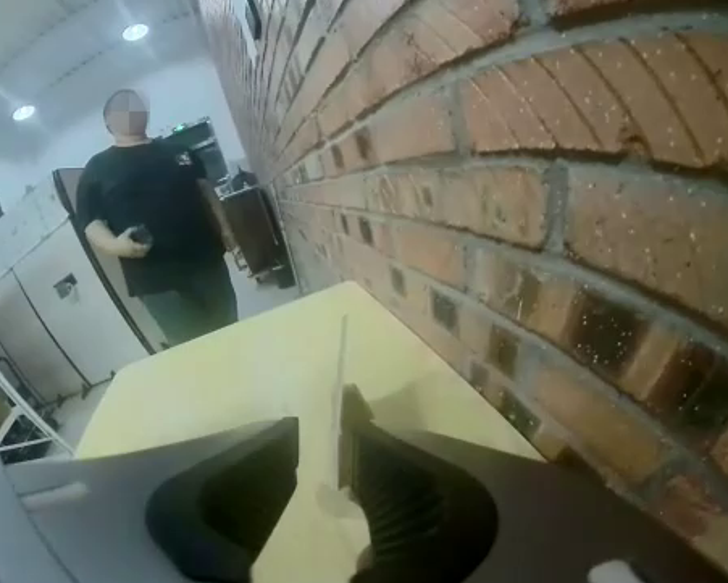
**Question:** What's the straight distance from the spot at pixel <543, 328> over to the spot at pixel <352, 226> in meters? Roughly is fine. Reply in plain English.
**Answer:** Going straight from the spot at pixel <543, 328> to the spot at pixel <352, 226> covers 0.34 metres.

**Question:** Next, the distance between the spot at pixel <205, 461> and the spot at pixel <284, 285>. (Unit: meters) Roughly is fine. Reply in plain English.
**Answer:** The distance separating the spot at pixel <205, 461> and the spot at pixel <284, 285> is roughly 2.59 metres.

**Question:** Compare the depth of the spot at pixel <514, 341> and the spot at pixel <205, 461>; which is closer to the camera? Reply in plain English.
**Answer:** Comparing how far the spot at pixel <514, 341> and the spot at pixel <205, 461> are from the camera, the nearer is the spot at pixel <205, 461>.

